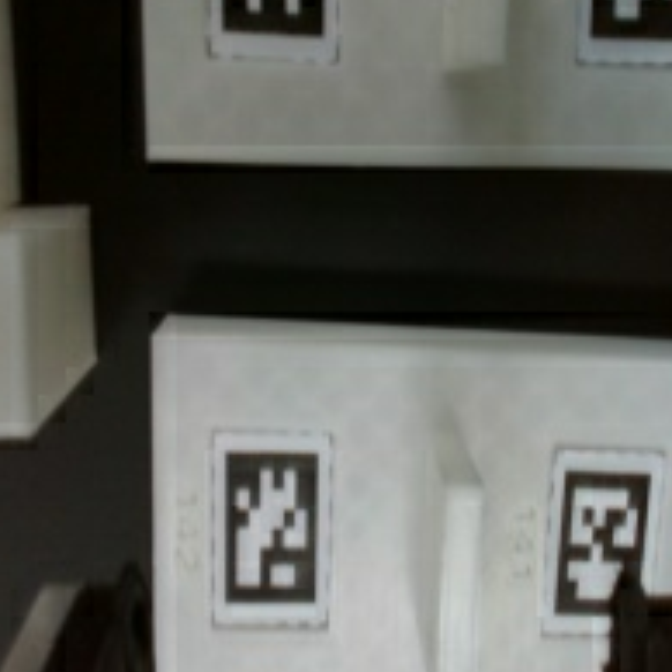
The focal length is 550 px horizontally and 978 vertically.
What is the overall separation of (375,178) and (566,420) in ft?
0.169

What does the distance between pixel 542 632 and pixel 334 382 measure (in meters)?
0.058

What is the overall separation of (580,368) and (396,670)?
0.181 feet

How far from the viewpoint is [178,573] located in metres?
0.119

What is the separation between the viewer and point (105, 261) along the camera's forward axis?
0.124 m

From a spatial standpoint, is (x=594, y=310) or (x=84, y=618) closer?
(x=84, y=618)

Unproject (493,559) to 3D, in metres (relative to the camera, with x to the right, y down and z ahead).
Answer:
(0.035, 0.028, 0.122)

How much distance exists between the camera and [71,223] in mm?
114

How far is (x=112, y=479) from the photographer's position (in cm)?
13.0

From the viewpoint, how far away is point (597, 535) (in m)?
0.122

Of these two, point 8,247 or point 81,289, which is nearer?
point 8,247

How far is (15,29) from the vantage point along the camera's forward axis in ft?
0.384

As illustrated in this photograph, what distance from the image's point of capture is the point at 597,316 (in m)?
0.129

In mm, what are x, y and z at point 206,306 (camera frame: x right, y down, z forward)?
(-30, -4, 126)

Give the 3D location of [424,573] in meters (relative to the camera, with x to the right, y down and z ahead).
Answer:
(0.019, 0.029, 0.120)

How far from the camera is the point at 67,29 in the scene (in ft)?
0.386

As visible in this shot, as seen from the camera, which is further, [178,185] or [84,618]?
[178,185]

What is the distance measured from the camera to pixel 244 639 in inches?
4.78

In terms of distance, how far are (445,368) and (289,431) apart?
0.034 metres

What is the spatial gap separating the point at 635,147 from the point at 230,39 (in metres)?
0.084

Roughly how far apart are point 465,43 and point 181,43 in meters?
0.054
